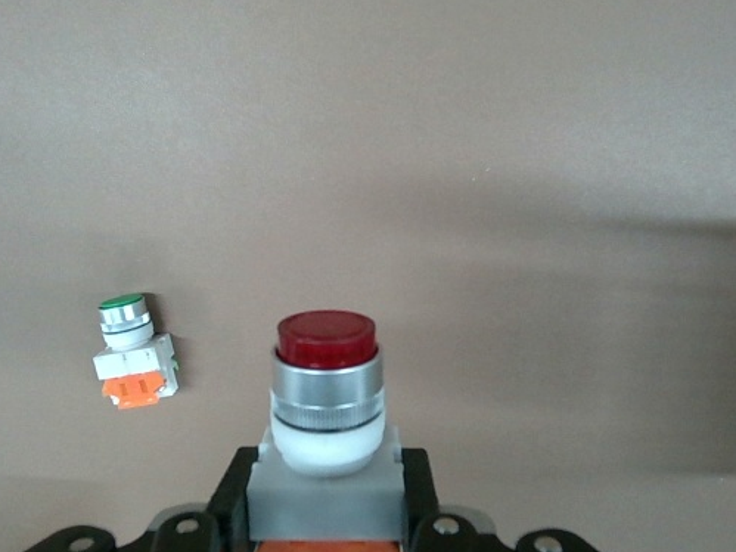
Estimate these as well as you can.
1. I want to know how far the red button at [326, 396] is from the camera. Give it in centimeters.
12.7 cm
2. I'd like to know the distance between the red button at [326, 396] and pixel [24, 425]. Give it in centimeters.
32.4 cm
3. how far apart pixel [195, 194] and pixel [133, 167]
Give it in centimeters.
3.8 cm
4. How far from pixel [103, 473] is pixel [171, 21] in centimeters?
28.3 cm
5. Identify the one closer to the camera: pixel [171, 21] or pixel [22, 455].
pixel [171, 21]
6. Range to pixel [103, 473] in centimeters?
37.1 cm
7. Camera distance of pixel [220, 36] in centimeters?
31.8 cm
